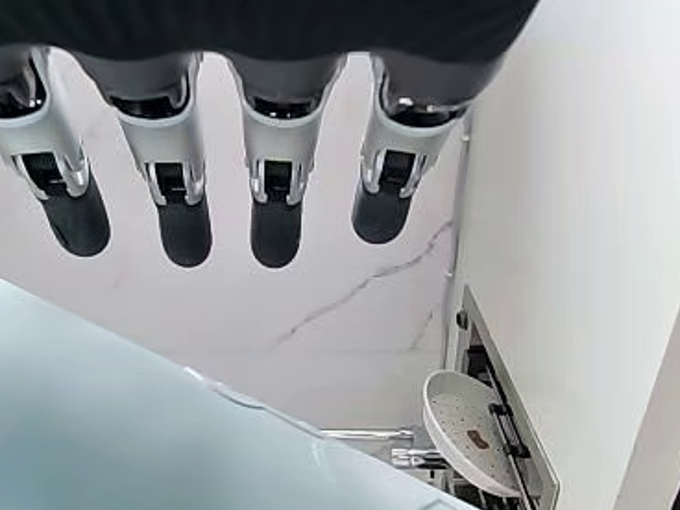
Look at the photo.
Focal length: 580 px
At what distance from the camera does the point at column 401, row 335 appear (cm)? No need to be exact. Reply in plain English.
The distance from the camera to the point at column 401, row 335 is 76 cm.
Could you estimate how far the point at column 233, row 324 is from the camera (cm)? No need to be exact. Reply in plain English.
Measured from the camera, the point at column 233, row 324 is 73 cm away.
Estimate the distance that separates the point at column 486, row 141 and the point at column 327, row 479. Answer in cm. No need to be exact. Reply in plain English.
The direct distance between the point at column 486, row 141 and the point at column 327, row 479 works out to 55 cm.
Tell me how far it is between the point at column 233, row 324 and the point at column 115, row 409. Answer in cm. No need to be exact. Reply in plain English.
A straight line from the point at column 233, row 324 to the point at column 115, row 409 would be 65 cm long.
Of the two, the point at column 193, row 117 and the point at column 327, row 479, which is closest to the camera? Reply in plain English.
Checking the point at column 193, row 117 against the point at column 327, row 479, the one with less depth is the point at column 327, row 479.
How far back from the lens is the point at column 486, row 141 (cm)? No need to be exact. Reply in plain English.
From the viewpoint of this photo, the point at column 486, row 141 is 62 cm away.
Measure the straight-line distance from the point at column 377, row 200 to the point at column 401, row 335. Answer in cm. No need to be exact. Reply in plain English.
A straight line from the point at column 377, row 200 to the point at column 401, row 335 would be 62 cm long.
What's the camera's distance to the point at column 115, row 409 (cm)? No need to be exact. Reply in plain English.
The point at column 115, row 409 has a depth from the camera of 9 cm.
